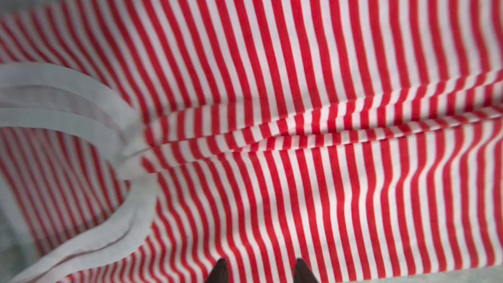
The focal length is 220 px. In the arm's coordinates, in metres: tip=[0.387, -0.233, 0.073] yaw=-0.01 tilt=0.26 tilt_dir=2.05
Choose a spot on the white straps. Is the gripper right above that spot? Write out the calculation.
White straps: pixel (57, 118)
Spot straight below the gripper: (272, 196)
Offset right in the image ≈ -0.152 m
Offset up in the image ≈ 0.051 m
Image right, in the arm's axes = (cos(yaw), sin(yaw)) = (cos(-0.01), sin(-0.01)) = (1.000, -0.010)
Image up, in the arm's axes = (-sin(yaw), cos(yaw)) = (0.010, 1.000)
Move = offset right × image right + offset up × image up = -0.152 × (1.000, -0.010) + 0.051 × (0.010, 1.000) = (-0.151, 0.053) m
Target = tip + move = (0.387, -0.233) + (-0.151, 0.053) = (0.236, -0.180) m
Length of the move = √((-0.151)² + 0.053²) = 0.160 m
Lined up (within 0.02 m)? 0.160 ≥ 0.02, so no
